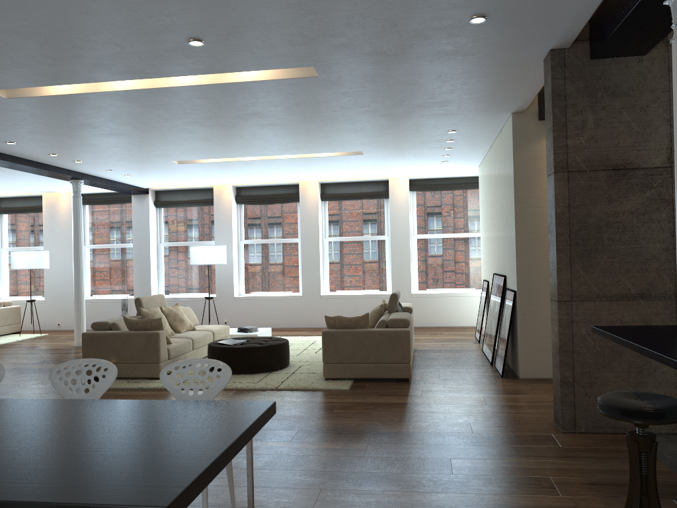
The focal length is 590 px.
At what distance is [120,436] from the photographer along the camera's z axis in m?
2.27

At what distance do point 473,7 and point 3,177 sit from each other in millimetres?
9483

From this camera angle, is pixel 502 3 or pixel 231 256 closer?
pixel 502 3

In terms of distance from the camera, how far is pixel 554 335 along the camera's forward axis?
15.5 feet

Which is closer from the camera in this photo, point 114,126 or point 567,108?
point 567,108

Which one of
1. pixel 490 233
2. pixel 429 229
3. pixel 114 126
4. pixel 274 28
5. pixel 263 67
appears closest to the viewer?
pixel 274 28

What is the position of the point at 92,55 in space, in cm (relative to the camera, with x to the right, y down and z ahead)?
(-188, -151, 448)

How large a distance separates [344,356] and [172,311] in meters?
3.15

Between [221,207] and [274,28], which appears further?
[221,207]

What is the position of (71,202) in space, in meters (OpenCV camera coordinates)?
(-5.82, -1.12, 12.79)

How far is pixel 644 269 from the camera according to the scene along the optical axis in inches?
176

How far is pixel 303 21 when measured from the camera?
155 inches

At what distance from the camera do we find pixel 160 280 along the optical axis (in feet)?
42.1

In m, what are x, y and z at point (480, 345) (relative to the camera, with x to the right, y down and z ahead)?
(2.21, 1.42, 9.12)

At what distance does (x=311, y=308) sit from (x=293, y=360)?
12.8 feet

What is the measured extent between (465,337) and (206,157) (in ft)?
17.1

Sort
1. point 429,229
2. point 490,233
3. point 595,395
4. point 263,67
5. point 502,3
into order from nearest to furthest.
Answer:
1. point 502,3
2. point 595,395
3. point 263,67
4. point 490,233
5. point 429,229

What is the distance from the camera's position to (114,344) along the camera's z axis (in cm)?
704

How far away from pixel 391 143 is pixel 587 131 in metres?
3.92

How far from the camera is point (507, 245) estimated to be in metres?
7.24

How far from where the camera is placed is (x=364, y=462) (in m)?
4.01

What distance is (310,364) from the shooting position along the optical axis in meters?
7.73

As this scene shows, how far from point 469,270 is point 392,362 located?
18.9 feet
